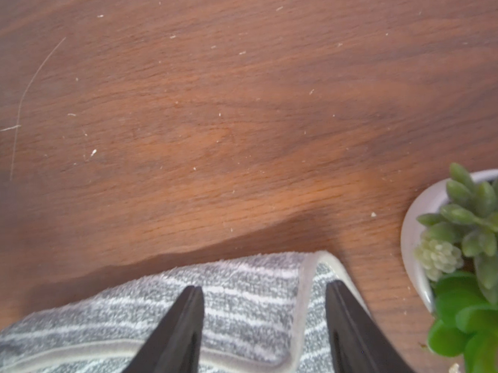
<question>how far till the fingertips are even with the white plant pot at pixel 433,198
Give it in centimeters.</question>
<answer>Around 4.3 cm to go.</answer>
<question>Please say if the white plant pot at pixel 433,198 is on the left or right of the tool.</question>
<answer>Easy: right.</answer>
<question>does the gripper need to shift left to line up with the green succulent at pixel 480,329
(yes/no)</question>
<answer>No.</answer>
